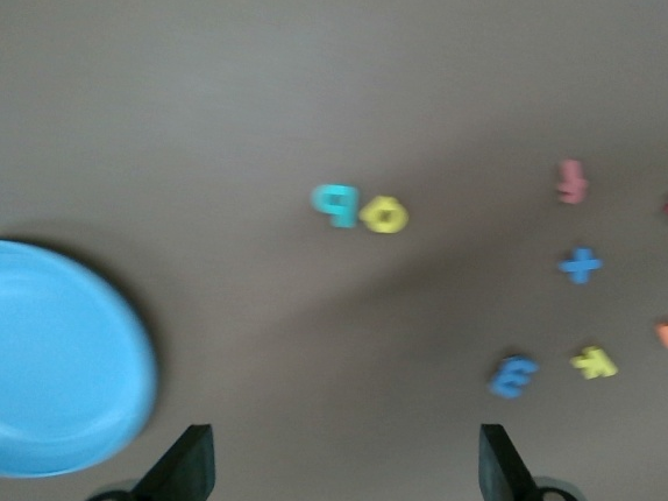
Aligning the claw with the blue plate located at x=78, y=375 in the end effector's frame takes 0.230 meters to the left and 0.045 meters down.
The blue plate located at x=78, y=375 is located 0.303 meters from the end effector's fingertips.
